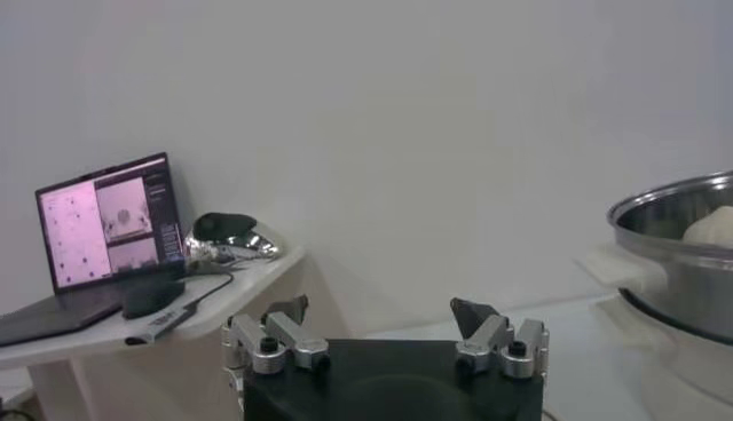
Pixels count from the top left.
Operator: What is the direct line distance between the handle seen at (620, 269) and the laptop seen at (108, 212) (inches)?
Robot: Estimated: 36.5 in.
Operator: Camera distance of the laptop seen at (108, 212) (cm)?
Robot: It's 81.5 cm away.
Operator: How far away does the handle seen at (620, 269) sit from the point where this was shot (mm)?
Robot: Looks like 321 mm.
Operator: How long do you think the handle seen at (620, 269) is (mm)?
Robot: I make the handle seen at (620, 269) about 70 mm.
